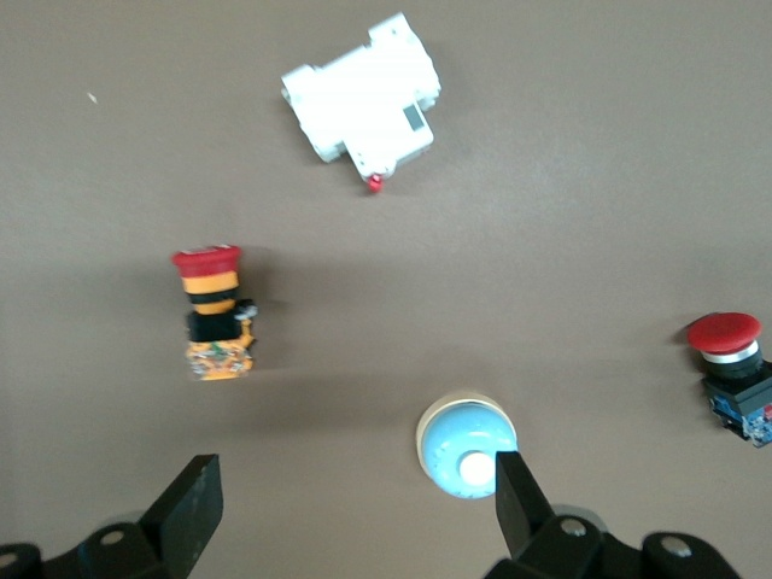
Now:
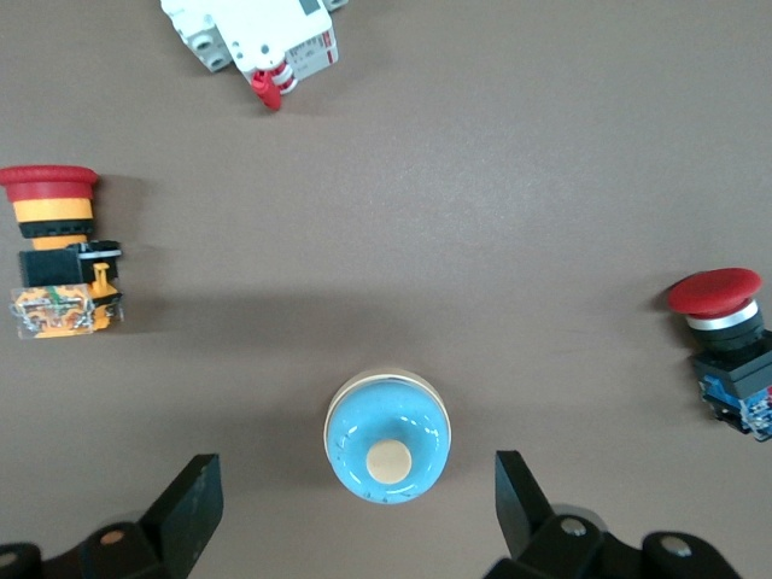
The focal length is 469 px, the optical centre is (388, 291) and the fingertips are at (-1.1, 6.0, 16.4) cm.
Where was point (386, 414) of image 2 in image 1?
[469, 431]
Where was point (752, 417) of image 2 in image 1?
[751, 429]
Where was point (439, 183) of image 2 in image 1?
[506, 248]
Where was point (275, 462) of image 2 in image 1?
[379, 468]
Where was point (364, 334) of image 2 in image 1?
[447, 367]
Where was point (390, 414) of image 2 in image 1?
[472, 431]
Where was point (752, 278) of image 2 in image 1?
[754, 324]
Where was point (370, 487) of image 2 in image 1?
[461, 487]
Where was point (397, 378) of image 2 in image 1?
[474, 401]
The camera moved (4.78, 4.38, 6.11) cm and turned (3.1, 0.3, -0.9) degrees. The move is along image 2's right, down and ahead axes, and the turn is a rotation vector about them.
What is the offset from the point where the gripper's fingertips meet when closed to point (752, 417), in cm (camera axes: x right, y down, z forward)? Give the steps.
In image 1: (751, 429)
Lens distortion: small
Without the rotation = (751, 429) rotated by (-3.1, -0.3, 0.9) degrees = (751, 462)
Shift in y = 462 - 417 = 45 px
Pixels from centre = 462 - 291 = 171 px
Depth = (focal length * move down - pixels from centre * move ahead) / shift = (469 * 4.38 - 171 * 6.11) / 45 = (2054.22 - 1044.81) / 45 = 1009.41 / 45 = 22.4 cm
Right of the camera: about 17.6 cm
Down from the camera: about 6.1 cm
From the fingertips = (right, down, depth) - fingertips = (17.6, 6.1, 22.4) - (-1.1, 6.0, 16.4) = (18.7, 0.1, 6.0) cm
Between the fingers? no
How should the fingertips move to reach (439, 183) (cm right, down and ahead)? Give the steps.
In image 1: (506, 248)
Lens distortion: small
Without the rotation = (506, 248) rotated by (-3.1, -0.3, 0.9) degrees = (503, 275)
Shift in y = 275 - 183 = 92 px
Pixels from centre = 275 - 291 = -16 px
Depth = (focal length * move down - pixels from centre * move ahead) / shift = (469 * 4.38 - (-16) * 6.11) / 92 = (2054.22 - (-97.76)) / 92 = 2151.98 / 92 = 23.4 cm
Right of the camera = (x - centre x) * depth / focal length = (439 - 388) * 23.4 / 469 = 2.5 cm
Down from the camera = (y - centre y) * depth / focal length = (183 - 291) * 23.4 / 469 = -5.4 cm
From the fingertips = (right, down, depth) - fingertips = (2.5, -5.4, 23.4) - (-1.1, 6.0, 16.4) = (3.6, -11.4, 7.0) cm
Between the fingers? no
